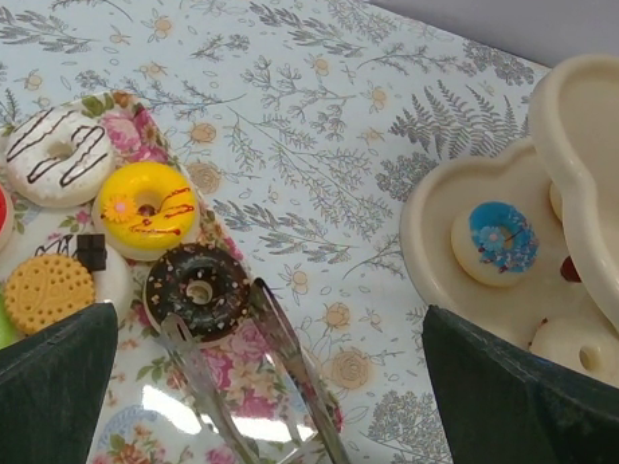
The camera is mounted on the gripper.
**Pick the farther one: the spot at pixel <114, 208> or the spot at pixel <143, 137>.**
spot at pixel <143, 137>

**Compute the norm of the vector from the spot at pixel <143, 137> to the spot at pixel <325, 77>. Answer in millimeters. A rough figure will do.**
173

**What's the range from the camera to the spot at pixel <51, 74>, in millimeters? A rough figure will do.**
386

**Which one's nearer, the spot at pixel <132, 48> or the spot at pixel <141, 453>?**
spot at pixel <141, 453>

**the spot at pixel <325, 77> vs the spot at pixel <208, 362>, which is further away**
spot at pixel <325, 77>

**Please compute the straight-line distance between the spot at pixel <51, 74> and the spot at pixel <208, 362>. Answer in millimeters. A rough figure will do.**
245

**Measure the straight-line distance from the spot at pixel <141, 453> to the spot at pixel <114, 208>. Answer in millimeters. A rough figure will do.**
151

